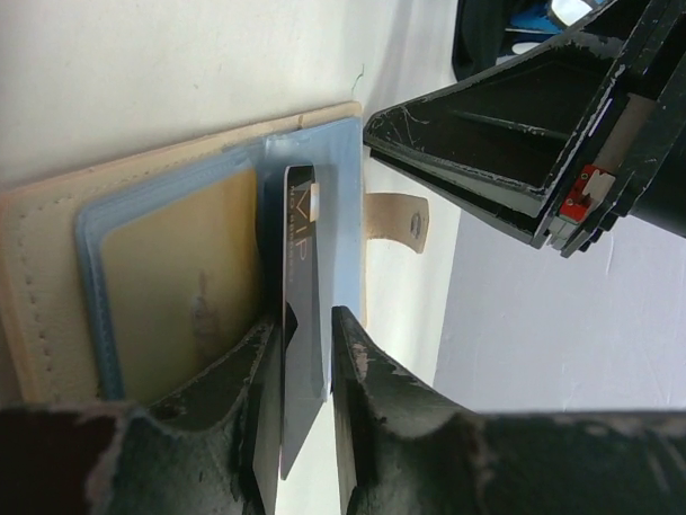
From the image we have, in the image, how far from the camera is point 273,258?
139mm

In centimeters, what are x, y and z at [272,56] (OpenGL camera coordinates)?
(-2.0, 5.6, -13.5)

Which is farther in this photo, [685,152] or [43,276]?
[685,152]

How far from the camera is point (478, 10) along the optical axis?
41.1 cm

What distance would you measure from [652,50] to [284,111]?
0.122 m

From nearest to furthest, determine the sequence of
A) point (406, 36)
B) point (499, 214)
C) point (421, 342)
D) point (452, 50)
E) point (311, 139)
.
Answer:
point (311, 139) → point (499, 214) → point (406, 36) → point (452, 50) → point (421, 342)

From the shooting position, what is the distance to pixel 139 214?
9.3 centimetres

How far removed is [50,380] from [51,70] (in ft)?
0.165

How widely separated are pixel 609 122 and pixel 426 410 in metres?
0.143

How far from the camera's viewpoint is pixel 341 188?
0.183 metres

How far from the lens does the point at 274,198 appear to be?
0.464 ft

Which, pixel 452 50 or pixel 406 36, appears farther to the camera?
pixel 452 50

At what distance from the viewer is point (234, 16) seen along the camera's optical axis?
0.381ft

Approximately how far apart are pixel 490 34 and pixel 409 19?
26.8 cm

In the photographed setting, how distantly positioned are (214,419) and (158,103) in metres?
0.064

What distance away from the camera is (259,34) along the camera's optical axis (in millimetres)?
128

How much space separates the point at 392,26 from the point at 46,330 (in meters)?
0.209

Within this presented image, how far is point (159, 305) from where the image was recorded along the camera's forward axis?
0.334ft

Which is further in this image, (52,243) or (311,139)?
(311,139)

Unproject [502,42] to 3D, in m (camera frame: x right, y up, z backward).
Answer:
(0.190, 0.257, -0.591)

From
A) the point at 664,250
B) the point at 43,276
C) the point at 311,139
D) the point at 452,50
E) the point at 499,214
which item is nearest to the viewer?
the point at 43,276

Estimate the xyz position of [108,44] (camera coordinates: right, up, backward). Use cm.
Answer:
(-4.2, 3.8, -8.3)

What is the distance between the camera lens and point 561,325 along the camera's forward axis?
0.552 metres
